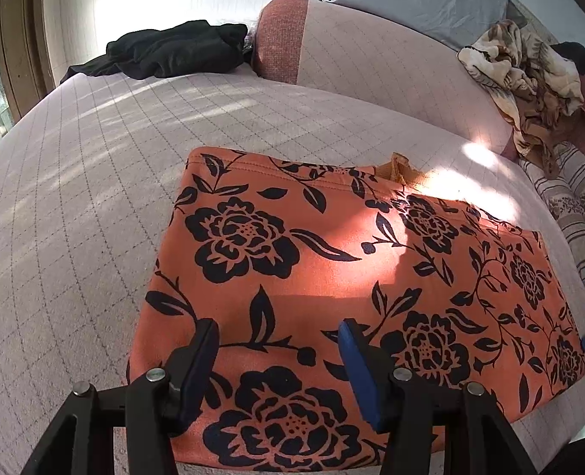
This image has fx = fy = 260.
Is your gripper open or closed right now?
It's open.
Distance of the spot at <212, 137> from the lens?
30 cm
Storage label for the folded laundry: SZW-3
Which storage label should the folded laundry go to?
SZW-3
What's the distance between the pale quilted mattress at <63, 218> and the orange floral garment at <320, 270>?
24 cm
Taking the spot at <383, 320> as the reference, how far behind it is the spot at <399, 240> in depth?
5 cm
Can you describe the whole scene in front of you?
I'm looking down at a bed with a pale quilted surface, where a reddish-orange fabric with black flowers is spread out in front of my gripper. A black cloth lies near the far left edge, a long pinkish cushion runs along the back, and more crumpled fabrics are piled at the upper right. Patches of sunlight fall across the bed and the floral fabric.
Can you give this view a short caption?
Patterned fabric spread out on a sunlit bed, with other cloths lying around it.
Is the orange floral garment at <320, 270> located more distant from the camera compared to the pink bolster at <363, 61>?
Nope
